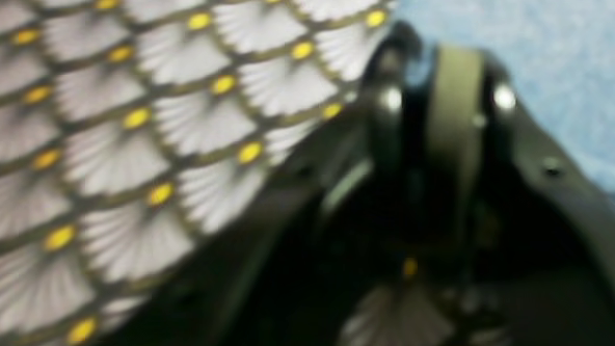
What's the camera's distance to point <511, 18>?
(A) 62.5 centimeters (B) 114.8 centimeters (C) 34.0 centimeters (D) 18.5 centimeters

(D)

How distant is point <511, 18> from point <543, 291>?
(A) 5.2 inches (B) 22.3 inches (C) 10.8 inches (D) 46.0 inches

(A)

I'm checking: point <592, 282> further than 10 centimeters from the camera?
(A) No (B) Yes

(A)

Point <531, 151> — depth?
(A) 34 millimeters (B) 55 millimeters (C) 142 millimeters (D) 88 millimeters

(D)

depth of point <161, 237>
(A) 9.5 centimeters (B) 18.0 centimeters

(B)

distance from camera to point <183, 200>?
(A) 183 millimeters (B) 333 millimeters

(A)

